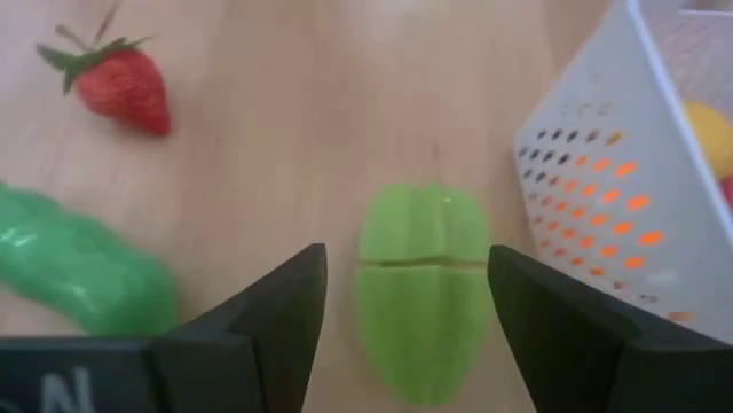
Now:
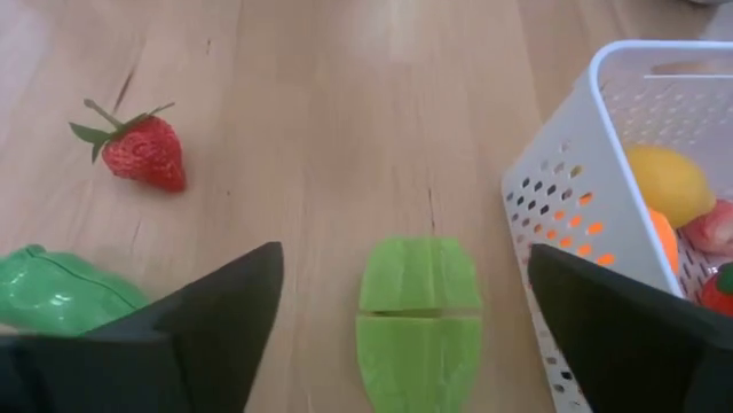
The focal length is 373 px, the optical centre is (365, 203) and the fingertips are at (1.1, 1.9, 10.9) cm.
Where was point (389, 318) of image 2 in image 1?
[393, 269]
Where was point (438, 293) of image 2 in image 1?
[446, 245]
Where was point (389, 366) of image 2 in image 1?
[393, 321]
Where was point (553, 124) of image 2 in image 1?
[576, 64]
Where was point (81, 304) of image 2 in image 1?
[50, 242]
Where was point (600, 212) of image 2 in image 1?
[630, 151]
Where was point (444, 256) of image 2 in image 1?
[453, 207]
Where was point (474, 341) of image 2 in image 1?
[480, 294]
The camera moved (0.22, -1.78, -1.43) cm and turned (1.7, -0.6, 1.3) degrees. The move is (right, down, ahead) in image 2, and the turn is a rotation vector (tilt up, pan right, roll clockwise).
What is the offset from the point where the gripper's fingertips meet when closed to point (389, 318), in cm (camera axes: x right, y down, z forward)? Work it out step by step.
In image 1: (393, 269)
Lens distortion: small
Without the rotation = (393, 269) rotated by (-1.7, 0.6, -1.3) degrees = (399, 280)
Disparity in y = 280 - 318 = -38 px
Pixels from centre = 280 - 203 = 77 px
Depth = (focal length * move down - pixels from centre * move ahead) / disparity = (373 * (-1.78) - 77 * (-1.43)) / (-38) = (-663.94 - (-110.11)) / (-38) = -553.83 / (-38) = 14.6 cm
Right of the camera = (x - centre x) * depth / focal length = (389 - 365) * 14.6 / 373 = 0.9 cm
Down from the camera = (y - centre y) * depth / focal length = (318 - 203) * 14.6 / 373 = 4.5 cm
Offset = (right, down, depth) - fingertips = (0.9, 4.5, 14.6) - (1.1, 1.9, 10.9) = (-0.2, 2.6, 3.7) cm
Between the fingers? no
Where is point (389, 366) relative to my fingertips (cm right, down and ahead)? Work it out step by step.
In image 1: (393, 321)
Lens distortion: small
Without the rotation = (393, 321) rotated by (-1.7, 0.6, -1.3) degrees = (400, 333)
Disparity in y = 333 - 366 = -33 px
Pixels from centre = 333 - 203 = 130 px
Depth = (focal length * move down - pixels from centre * move ahead) / disparity = (373 * (-1.78) - 130 * (-1.43)) / (-33) = (-663.94 - (-185.9)) / (-33) = -478.04 / (-33) = 14.5 cm
Right of the camera = (x - centre x) * depth / focal length = (389 - 365) * 14.5 / 373 = 0.9 cm
Down from the camera = (y - centre y) * depth / focal length = (366 - 203) * 14.5 / 373 = 6.3 cm
Offset = (right, down, depth) - fingertips = (0.9, 6.3, 14.5) - (1.1, 1.9, 10.9) = (-0.2, 4.4, 3.6) cm
Between the fingers? no
